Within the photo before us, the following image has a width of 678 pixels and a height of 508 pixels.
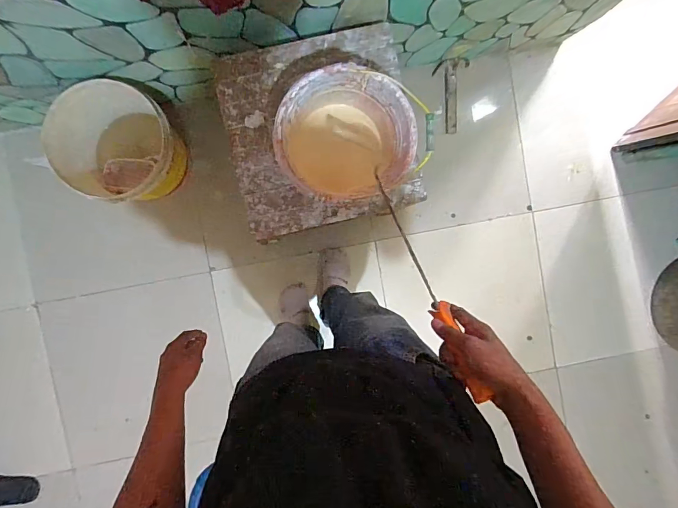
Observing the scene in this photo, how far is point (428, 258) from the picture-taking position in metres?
1.530

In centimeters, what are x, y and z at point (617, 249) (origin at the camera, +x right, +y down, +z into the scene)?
(103.4, -1.9, 154.3)

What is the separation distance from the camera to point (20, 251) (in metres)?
1.349

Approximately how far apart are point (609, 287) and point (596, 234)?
21.8 cm

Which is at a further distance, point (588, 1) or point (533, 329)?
point (533, 329)

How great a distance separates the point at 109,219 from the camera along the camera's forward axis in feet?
4.536

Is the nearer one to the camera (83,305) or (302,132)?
(302,132)

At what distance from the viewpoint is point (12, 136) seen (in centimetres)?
126.2

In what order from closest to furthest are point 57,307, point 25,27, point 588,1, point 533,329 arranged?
point 25,27, point 588,1, point 57,307, point 533,329

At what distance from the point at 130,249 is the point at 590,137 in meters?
1.737

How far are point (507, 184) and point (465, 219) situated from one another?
0.648 ft

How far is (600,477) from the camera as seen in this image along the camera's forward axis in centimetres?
179.5

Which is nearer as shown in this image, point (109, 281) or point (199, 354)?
point (199, 354)

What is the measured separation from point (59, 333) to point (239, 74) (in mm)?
1162

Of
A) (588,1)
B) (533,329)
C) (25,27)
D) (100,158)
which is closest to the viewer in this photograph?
(25,27)

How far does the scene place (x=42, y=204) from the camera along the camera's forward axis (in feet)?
4.270

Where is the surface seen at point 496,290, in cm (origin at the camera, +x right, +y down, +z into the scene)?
(60.1, 13.7, 156.8)

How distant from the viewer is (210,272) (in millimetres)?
1422

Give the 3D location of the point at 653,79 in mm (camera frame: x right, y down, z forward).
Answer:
(1220, -683, 1590)

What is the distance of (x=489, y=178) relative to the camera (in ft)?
4.881

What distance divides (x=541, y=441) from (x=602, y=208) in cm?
136.0

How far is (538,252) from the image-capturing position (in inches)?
60.09

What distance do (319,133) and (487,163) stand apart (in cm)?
81.3
